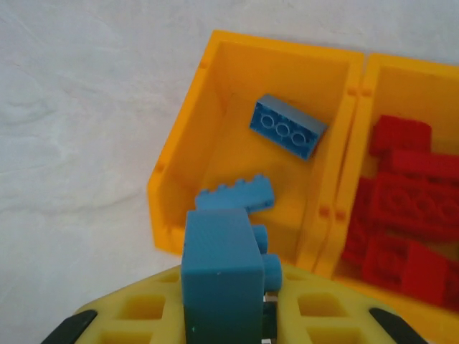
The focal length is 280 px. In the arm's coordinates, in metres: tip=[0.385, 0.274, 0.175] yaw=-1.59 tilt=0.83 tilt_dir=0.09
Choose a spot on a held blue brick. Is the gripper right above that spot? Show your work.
Held blue brick: at (222, 265)
Spot straight below the gripper: (230, 279)
Error right in the picture: about 0.003 m
Error up in the picture: about 0.003 m
Picture right, in the arm's axes = (cos(yaw), sin(yaw)) = (cos(-1.59), sin(-1.59)) = (-0.019, -1.000)
Picture up, in the arm's axes = (-sin(yaw), cos(yaw)) = (1.000, -0.019)
Move = error right * picture right + error up * picture up = 0.003 * (-0.019, -1.000) + 0.003 * (1.000, -0.019) = (0.003, -0.003) m
New position = tip + move = (0.385, 0.274) + (0.003, -0.003) = (0.388, 0.271) m
Distance to move = sqrt(0.003^2 + (-0.003)^2) = 0.004 m
Lined up (within 0.02 m)? 0.004 < 0.02, so yes
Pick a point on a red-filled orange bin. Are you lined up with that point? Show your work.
Red-filled orange bin: at (401, 68)
Spot straight below the gripper: (230, 279)
Error right in the picture: about 0.112 m
Error up in the picture: about 0.135 m
Picture right, in the arm's axes = (cos(yaw), sin(yaw)) = (cos(-1.59), sin(-1.59)) = (-0.019, -1.000)
Picture up, in the arm's axes = (-sin(yaw), cos(yaw)) = (1.000, -0.019)
Move = error right * picture right + error up * picture up = 0.112 * (-0.019, -1.000) + 0.135 * (1.000, -0.019) = (0.133, -0.115) m
New position = tip + move = (0.385, 0.274) + (0.133, -0.115) = (0.518, 0.159) m
Distance to move = sqrt(0.133^2 + (-0.115)^2) = 0.176 m
Lined up (within 0.02 m)? 0.176 >= 0.02, so no
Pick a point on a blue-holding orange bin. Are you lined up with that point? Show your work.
Blue-holding orange bin: at (183, 161)
Spot straight below the gripper: (230, 279)
Error right in the picture: about -0.048 m
Error up in the picture: about 0.087 m
Picture right, in the arm's axes = (cos(yaw), sin(yaw)) = (cos(-1.59), sin(-1.59)) = (-0.019, -1.000)
Picture up, in the arm's axes = (-sin(yaw), cos(yaw)) = (1.000, -0.019)
Move = error right * picture right + error up * picture up = -0.048 * (-0.019, -1.000) + 0.087 * (1.000, -0.019) = (0.088, 0.046) m
New position = tip + move = (0.385, 0.274) + (0.088, 0.046) = (0.473, 0.320) m
Distance to move = sqrt(0.088^2 + 0.046^2) = 0.099 m
Lined up (within 0.02 m)? 0.099 >= 0.02, so no
